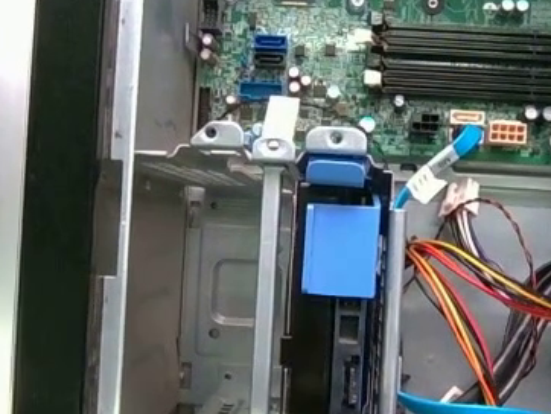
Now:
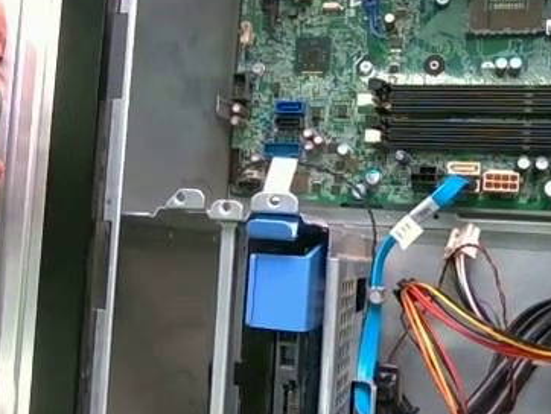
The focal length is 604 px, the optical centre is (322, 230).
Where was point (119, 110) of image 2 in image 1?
[130, 14]
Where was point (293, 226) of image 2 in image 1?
[362, 168]
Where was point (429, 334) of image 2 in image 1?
[452, 296]
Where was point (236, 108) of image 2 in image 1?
[207, 40]
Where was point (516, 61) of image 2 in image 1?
[523, 4]
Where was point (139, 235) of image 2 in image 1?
hidden
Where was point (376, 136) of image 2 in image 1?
[377, 78]
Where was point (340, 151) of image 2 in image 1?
[329, 95]
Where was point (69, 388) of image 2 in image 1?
[72, 381]
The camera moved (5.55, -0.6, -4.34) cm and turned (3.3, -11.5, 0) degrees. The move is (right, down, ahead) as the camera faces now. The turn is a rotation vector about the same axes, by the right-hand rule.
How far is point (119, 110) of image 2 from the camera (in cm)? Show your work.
In image 1: (130, 14)
Lens distortion: small
Without the rotation = (130, 14) rotated by (-3.3, 11.5, 0) degrees = (259, 61)
Parallax in x = 259 − 119 = 140 px
Pixels from centre = 259 − 322 = -63 px
Depth = (focal length × move right − pixels from centre × move ahead) / parallax = (604 × 5.55 − (-63) × (-4.34)) / 140 = (3352.2 − 273.42) / 140 = 3078.78 / 140 = 22.0 cm
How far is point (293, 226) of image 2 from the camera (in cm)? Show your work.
In image 1: (362, 168)
Lens distortion: small
Without the rotation = (362, 168) rotated by (-3.3, 11.5, 0) degrees = (487, 202)
Parallax in x = 487 − 293 = 194 px
Pixels from centre = 487 − 322 = 165 px
Depth = (focal length × move right − pixels from centre × move ahead) / parallax = (604 × 5.55 − 165 × (-4.34)) / 194 = (3352.2 − (-716.1)) / 194 = 4068.3 / 194 = 21.0 cm
